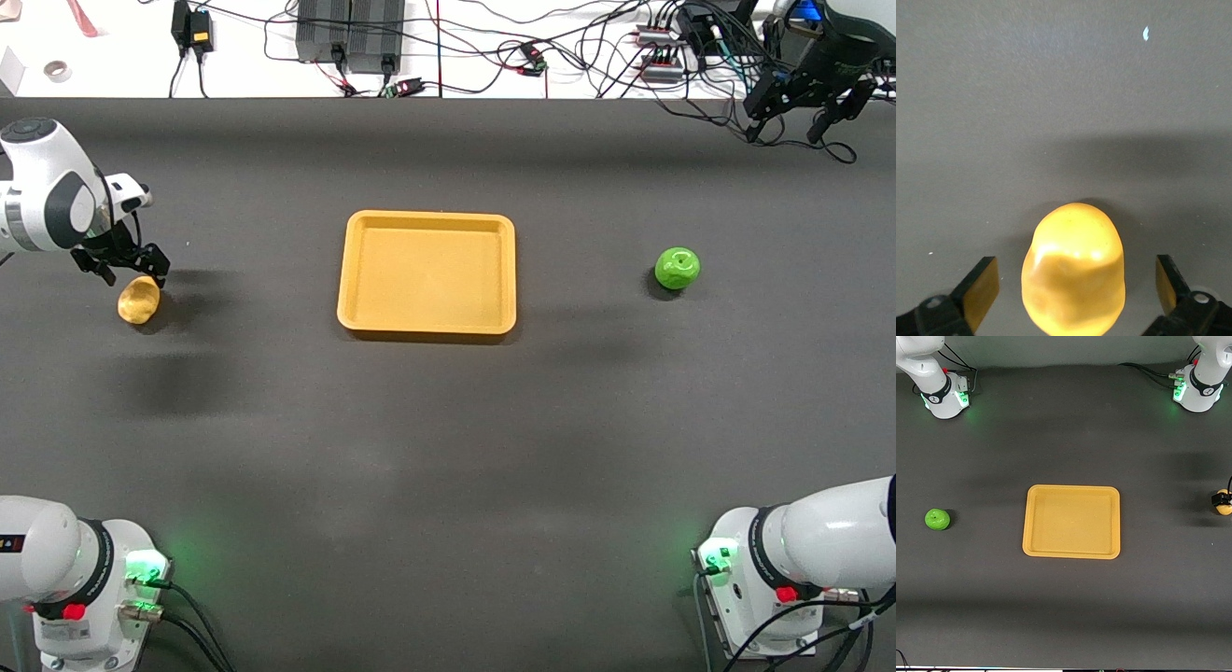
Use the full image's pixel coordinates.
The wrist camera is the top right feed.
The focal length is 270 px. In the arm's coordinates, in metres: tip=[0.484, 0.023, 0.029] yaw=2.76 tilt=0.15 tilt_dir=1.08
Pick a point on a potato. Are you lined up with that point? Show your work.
Potato: at (1073, 269)
Going straight down, the gripper lands at: (1077, 273)
Offset right in the picture ≈ -0.001 m
Offset up in the picture ≈ 0.011 m
Picture right, in the arm's axes = (cos(yaw), sin(yaw)) = (cos(2.76), sin(2.76)) = (-0.928, 0.372)
Picture up, in the arm's axes = (-sin(yaw), cos(yaw)) = (-0.372, -0.928)
Move = offset right * picture right + offset up * picture up = -0.001 * (-0.928, 0.372) + 0.011 * (-0.372, -0.928) = (-0.003, -0.011) m
Target = tip + move = (0.484, 0.023) + (-0.003, -0.011) = (0.481, 0.012) m
Distance to move = sqrt((-0.003)^2 + (-0.011)^2) = 0.011 m
Lined up (within 0.02 m)? 0.011 < 0.02, so yes
